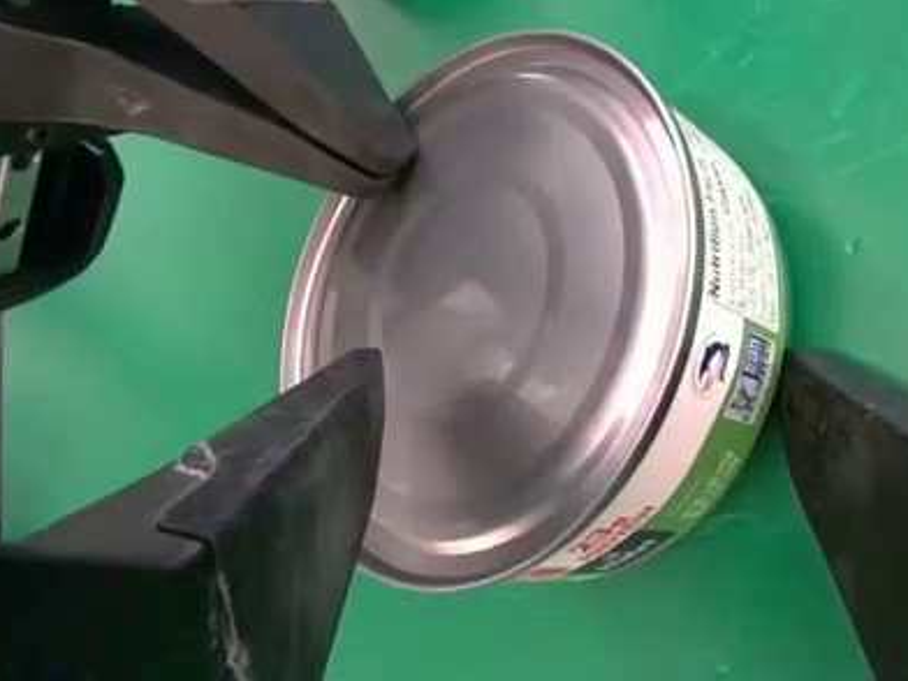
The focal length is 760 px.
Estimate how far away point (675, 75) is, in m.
0.140
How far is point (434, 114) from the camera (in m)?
0.139
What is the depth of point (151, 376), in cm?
24.2
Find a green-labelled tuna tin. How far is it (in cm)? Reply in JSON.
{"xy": [559, 283], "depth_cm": 10.8}
